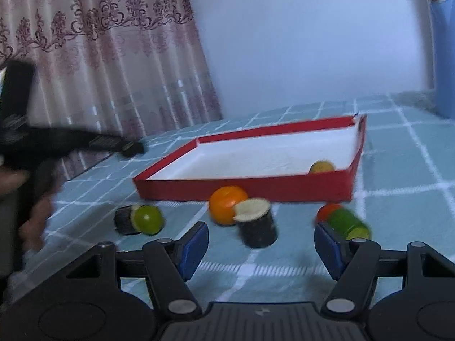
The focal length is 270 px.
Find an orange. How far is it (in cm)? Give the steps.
Pixel: (226, 209)
Edges: (215, 223), (234, 186)
Size in the image = √((234 - 215)² + (223 - 186)²) = 42 px
Real size ≈ 4.3 cm
Depth = focal length × real size / size in the image = 270 × 4.3 / 42 = 27.6 cm
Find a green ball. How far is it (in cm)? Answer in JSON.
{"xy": [148, 219], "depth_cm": 28.2}
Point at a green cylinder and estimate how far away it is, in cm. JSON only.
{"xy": [348, 223], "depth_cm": 18.6}
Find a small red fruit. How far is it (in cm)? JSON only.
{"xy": [328, 211], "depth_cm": 21.9}
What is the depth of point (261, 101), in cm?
138.0
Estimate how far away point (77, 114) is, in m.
0.969
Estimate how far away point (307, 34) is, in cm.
109.8
